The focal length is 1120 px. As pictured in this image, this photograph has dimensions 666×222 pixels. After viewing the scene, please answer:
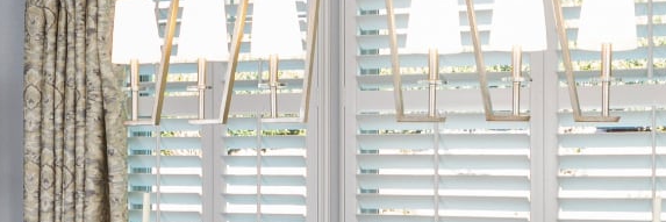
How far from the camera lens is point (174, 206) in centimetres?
425

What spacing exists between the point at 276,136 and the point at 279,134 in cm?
2

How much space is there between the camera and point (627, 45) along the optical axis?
2.09 metres

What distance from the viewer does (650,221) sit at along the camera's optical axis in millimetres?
3446

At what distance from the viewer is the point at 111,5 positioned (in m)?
4.30

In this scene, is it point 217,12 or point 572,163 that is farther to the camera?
point 572,163

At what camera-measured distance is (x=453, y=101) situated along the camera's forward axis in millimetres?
3753

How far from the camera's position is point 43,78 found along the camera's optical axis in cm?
444

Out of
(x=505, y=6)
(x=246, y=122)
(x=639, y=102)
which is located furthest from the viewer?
(x=246, y=122)

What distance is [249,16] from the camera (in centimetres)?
405

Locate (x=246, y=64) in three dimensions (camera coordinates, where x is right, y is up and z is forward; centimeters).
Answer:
(-31, 17, 417)

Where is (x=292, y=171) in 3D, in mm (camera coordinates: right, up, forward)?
(-142, -217, 4047)

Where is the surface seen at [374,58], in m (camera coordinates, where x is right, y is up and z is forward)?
(0.15, 0.18, 3.89)

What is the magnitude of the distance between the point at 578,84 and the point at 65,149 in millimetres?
1984

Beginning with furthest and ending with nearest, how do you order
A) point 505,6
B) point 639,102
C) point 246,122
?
1. point 246,122
2. point 639,102
3. point 505,6

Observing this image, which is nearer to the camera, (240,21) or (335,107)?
(240,21)

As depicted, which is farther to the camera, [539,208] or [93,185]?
[93,185]

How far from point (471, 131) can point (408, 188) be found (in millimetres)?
297

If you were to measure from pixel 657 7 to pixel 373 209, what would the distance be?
3.92 feet

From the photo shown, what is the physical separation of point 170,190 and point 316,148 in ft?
2.08

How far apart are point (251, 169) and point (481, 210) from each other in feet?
2.91

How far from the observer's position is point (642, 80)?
3.48 metres

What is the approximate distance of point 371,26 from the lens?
3.90m
